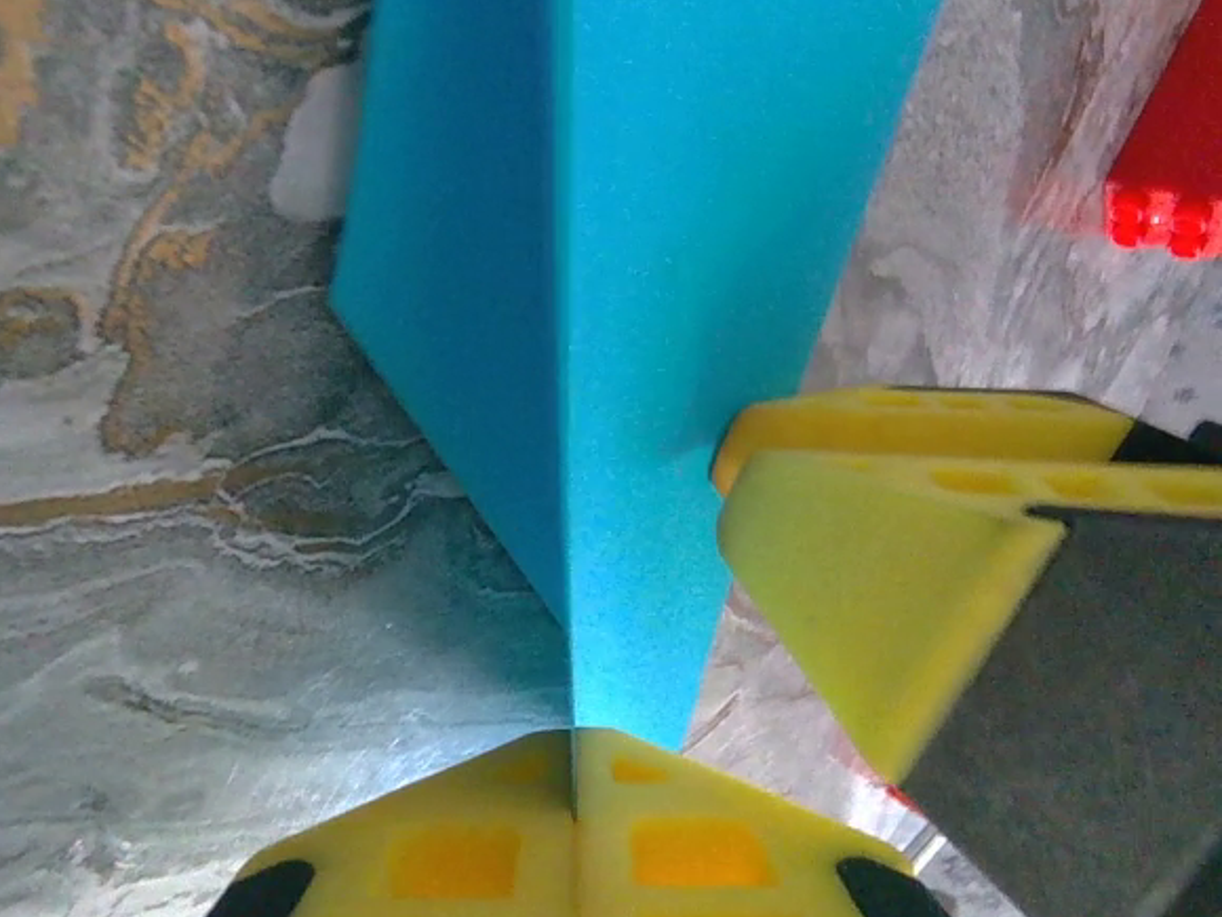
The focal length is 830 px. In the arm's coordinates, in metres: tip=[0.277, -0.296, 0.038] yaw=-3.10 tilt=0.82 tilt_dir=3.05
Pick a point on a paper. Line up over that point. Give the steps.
Paper: at (717, 211)
Going straight down, the gripper lands at: (437, 673)
Offset right in the image ≈ 0.046 m
Offset up in the image ≈ 0.050 m
Image right, in the arm's axes = (cos(yaw), sin(yaw)) = (cos(-3.10), sin(-3.10)) = (-0.999, -0.042)
Image up, in the arm's axes = (-sin(yaw), cos(yaw)) = (0.042, -0.999)
Move = offset right × image right + offset up × image up = 0.046 × (-0.999, -0.042) + 0.050 × (0.042, -0.999) = (-0.044, -0.052) m
Goal = tip + move = (0.277, -0.296) + (-0.044, -0.052) = (0.233, -0.348) m
Distance to move = √((-0.044)² + (-0.052)²) = 0.068 m
Lined up before moving (within 0.02 m)? 0.068 ≥ 0.02, so no
